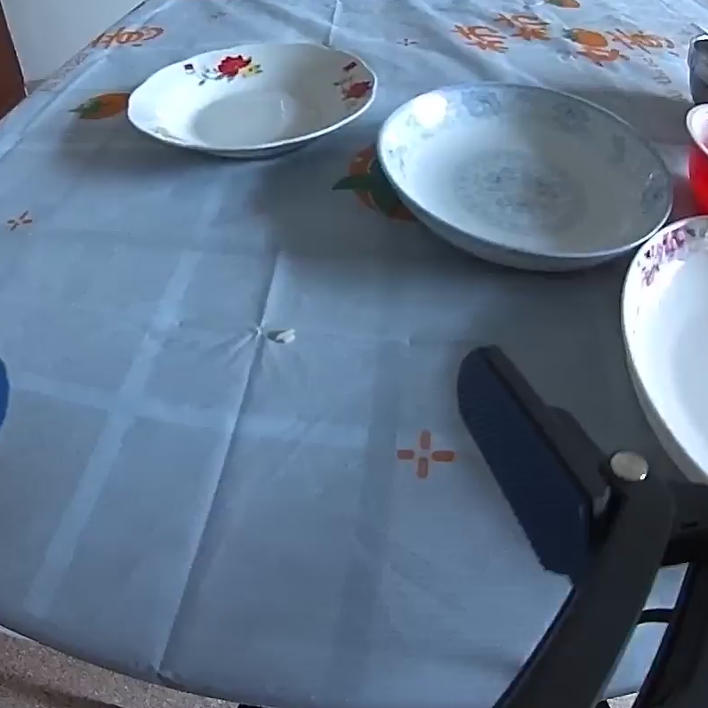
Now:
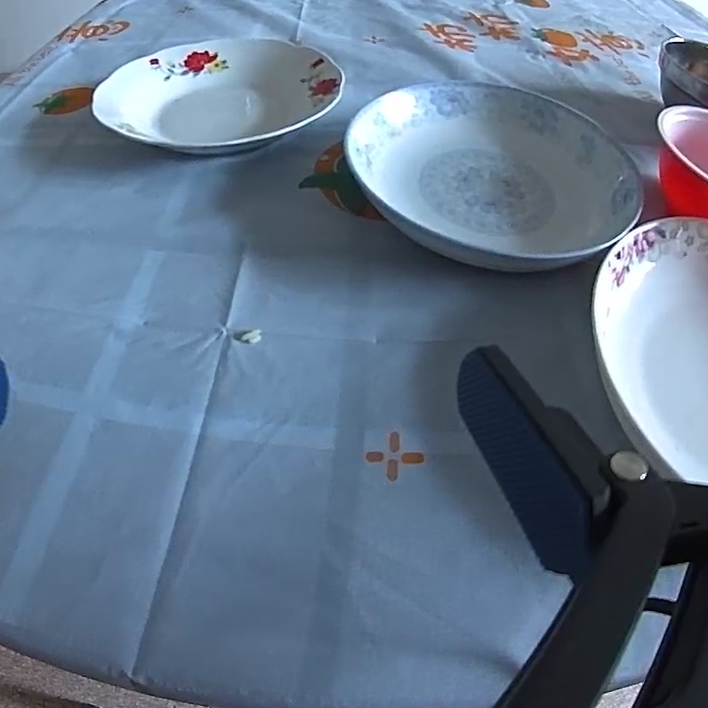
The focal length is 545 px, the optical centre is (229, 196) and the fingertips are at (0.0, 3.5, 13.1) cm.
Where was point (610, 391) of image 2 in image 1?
[639, 392]
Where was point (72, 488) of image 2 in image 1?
[105, 487]
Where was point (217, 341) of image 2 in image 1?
[251, 341]
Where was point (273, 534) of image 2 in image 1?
[304, 532]
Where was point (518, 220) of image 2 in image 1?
[551, 220]
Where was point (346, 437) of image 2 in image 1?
[378, 436]
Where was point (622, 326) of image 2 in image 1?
[651, 326]
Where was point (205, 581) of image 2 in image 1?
[235, 579]
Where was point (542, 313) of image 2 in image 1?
[574, 313]
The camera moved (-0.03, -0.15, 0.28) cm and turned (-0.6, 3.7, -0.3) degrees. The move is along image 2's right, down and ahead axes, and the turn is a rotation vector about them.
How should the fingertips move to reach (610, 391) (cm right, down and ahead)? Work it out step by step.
Same point in image 1: (639, 392)
Lens distortion: too large to triangulate
Estimated depth: about 15.2 cm
Right of the camera: about 13.8 cm
Down from the camera: about 7.0 cm
Offset = (right, down, depth) - fingertips = (13.8, 7.0, 15.2) - (0.0, 3.5, 13.1) = (13.8, 3.5, 2.1) cm
Between the fingers? no
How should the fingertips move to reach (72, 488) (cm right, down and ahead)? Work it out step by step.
Same point in image 1: (105, 487)
Lens distortion: too large to triangulate
Estimated depth: about 17.8 cm
Right of the camera: about -5.9 cm
Down from the camera: about 11.0 cm
Offset = (right, down, depth) - fingertips = (-5.9, 11.0, 17.8) - (0.0, 3.5, 13.1) = (-5.9, 7.5, 4.7) cm
Between the fingers? no
